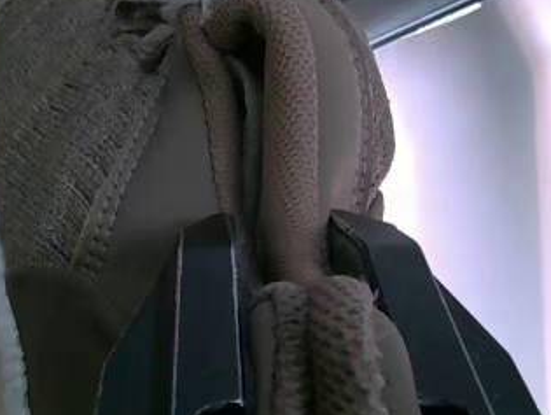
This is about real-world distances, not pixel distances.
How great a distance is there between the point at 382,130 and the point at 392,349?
0.058 m

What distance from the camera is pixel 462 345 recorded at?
0.228ft

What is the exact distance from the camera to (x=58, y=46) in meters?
0.131

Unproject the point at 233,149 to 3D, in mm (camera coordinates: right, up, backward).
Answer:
(-7, 9, -103)

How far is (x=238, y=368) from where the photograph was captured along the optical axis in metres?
0.064

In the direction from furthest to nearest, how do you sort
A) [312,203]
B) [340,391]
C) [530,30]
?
[530,30] > [312,203] > [340,391]

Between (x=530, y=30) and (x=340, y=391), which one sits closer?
(x=340, y=391)

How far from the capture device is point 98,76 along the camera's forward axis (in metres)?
0.121

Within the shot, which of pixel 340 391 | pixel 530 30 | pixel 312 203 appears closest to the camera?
pixel 340 391

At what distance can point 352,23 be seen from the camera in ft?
0.395

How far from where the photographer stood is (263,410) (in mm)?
64

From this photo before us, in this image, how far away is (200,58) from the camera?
4.32 inches

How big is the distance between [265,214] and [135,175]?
24 mm

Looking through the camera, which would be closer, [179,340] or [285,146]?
[179,340]

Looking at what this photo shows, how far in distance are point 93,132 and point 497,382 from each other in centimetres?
7.6

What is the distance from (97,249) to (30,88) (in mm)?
44

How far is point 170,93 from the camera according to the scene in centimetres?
11.2

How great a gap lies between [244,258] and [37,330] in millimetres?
34

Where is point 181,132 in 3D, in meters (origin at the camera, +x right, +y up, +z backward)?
(-0.015, 0.012, -0.107)

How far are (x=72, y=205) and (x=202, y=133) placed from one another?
23mm

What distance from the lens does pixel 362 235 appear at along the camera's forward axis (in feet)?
0.288

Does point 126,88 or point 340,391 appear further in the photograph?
point 126,88

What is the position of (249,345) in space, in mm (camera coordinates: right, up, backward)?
(-3, -14, -70)
